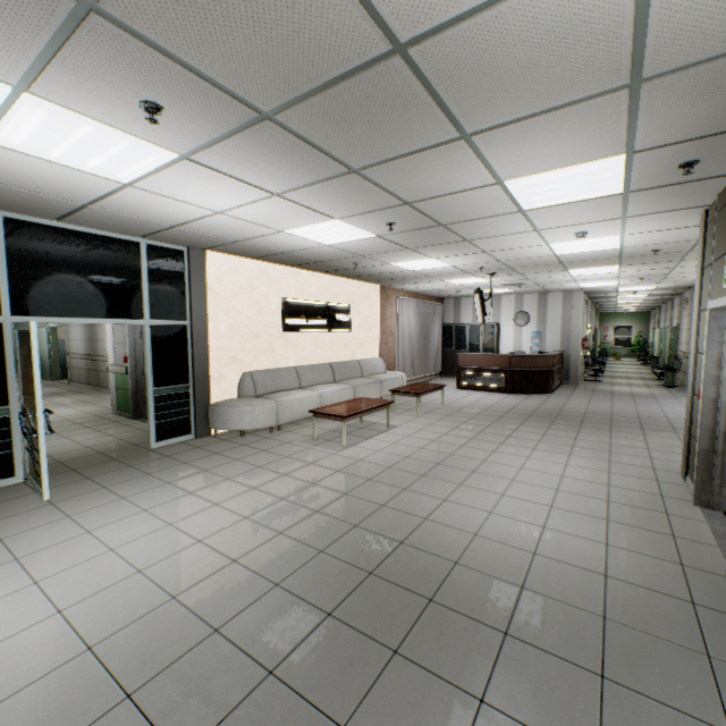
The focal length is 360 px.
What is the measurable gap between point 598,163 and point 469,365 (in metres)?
8.69

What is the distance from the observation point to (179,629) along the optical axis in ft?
7.50

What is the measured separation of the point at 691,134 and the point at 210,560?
193 inches

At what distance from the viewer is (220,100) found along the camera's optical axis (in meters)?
2.25

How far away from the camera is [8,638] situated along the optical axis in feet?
7.27

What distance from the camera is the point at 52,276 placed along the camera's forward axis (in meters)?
4.72

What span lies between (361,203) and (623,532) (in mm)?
4207

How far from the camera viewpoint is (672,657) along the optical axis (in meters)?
2.08

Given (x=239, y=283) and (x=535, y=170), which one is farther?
(x=239, y=283)

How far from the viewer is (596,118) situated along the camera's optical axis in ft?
8.01

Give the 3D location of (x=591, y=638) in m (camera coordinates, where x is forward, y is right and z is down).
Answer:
(2.21, 1.39, 1.68)

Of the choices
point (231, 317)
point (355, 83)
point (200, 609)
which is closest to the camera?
point (355, 83)

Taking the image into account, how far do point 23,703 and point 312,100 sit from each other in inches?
143

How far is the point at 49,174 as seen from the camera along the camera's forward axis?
3.29 m

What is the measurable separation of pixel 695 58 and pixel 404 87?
1.52m

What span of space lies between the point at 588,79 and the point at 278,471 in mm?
4809

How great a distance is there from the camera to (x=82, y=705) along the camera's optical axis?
1.82 metres

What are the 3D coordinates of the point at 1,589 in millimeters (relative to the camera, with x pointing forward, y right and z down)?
(2639, -2626, 1645)

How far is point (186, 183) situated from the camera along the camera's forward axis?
3494mm

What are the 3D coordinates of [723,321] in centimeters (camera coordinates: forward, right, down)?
(368, 365, -42)

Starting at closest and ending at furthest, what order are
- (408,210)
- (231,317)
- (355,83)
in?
(355,83) → (408,210) → (231,317)

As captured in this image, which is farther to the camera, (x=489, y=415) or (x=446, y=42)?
(x=489, y=415)
